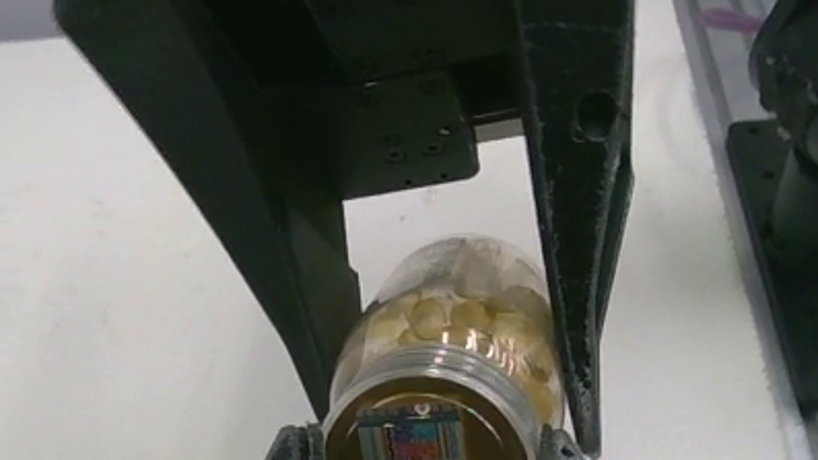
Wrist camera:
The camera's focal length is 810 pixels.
The distance between the lens and the bottle seen at [446, 376] is 138 mm.
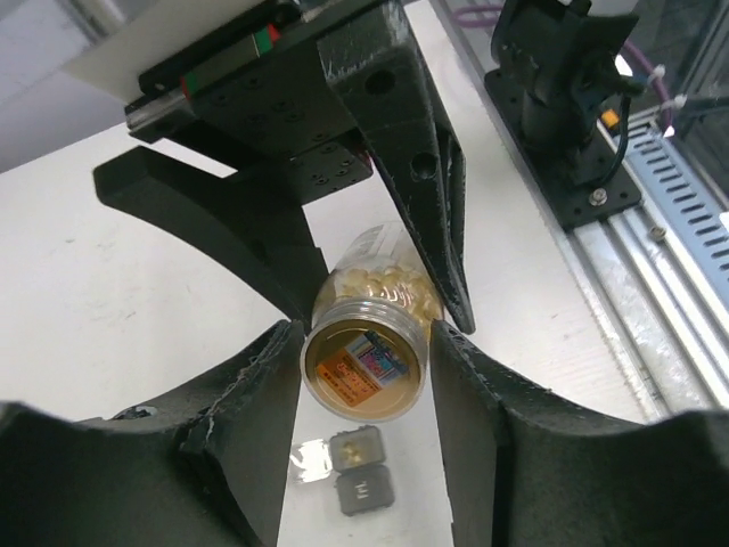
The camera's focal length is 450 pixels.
The distance between the lens and the pill bottle seen at [378, 304] is 142 mm.
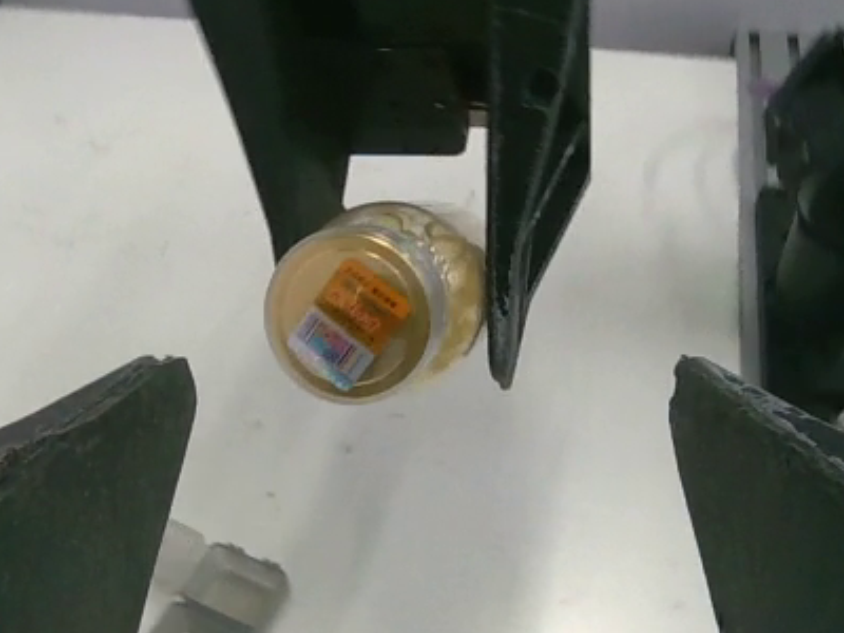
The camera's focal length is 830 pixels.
The distance between the lens and the amber-yellow container seen at [374, 302] is 179 mm.
